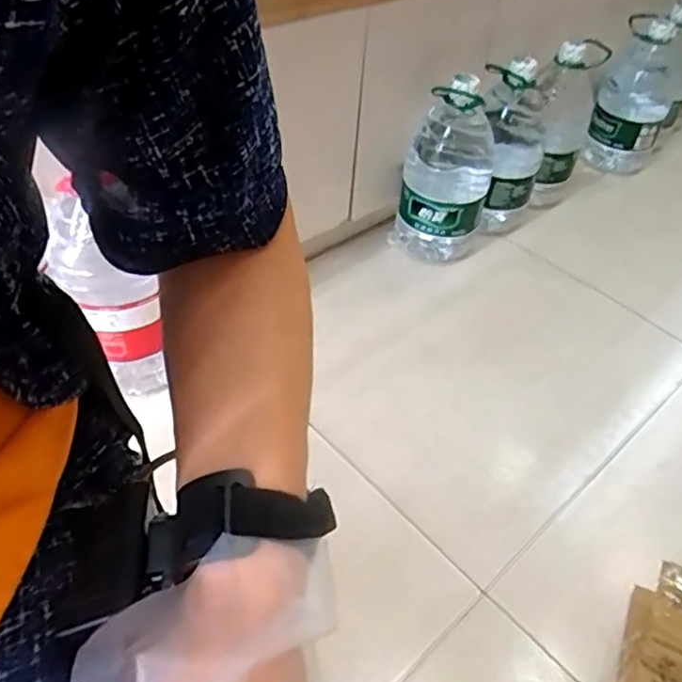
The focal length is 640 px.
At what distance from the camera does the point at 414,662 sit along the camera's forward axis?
2.331 ft

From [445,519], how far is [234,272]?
597 millimetres

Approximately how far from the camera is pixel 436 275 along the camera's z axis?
3.846ft

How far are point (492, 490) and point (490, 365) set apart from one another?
259 mm

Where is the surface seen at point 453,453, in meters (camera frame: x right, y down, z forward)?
(0.159, 0.158, 0.904)

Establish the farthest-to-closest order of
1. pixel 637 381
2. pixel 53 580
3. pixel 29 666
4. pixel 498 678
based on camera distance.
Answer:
1. pixel 637 381
2. pixel 498 678
3. pixel 53 580
4. pixel 29 666

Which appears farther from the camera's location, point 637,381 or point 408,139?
point 408,139

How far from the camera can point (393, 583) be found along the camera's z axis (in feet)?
2.508

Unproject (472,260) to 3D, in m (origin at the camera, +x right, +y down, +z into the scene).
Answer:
(0.253, -0.156, 1.214)

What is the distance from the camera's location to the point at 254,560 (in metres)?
0.239

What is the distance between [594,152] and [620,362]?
2.021ft

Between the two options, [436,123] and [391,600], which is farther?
[436,123]

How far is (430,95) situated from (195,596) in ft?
3.205

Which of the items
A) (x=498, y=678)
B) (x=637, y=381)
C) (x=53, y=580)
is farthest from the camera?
(x=637, y=381)

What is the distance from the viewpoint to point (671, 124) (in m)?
1.397

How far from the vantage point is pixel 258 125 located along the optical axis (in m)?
0.254

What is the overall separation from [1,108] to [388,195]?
1.073 metres

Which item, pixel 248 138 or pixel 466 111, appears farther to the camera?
pixel 466 111

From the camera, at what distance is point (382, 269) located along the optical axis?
1.183m

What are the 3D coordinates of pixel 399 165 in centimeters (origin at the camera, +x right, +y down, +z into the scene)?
(10.9, -32.8, 116.7)

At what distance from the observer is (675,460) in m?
0.882

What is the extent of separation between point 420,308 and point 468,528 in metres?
0.443

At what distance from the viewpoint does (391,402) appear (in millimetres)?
974
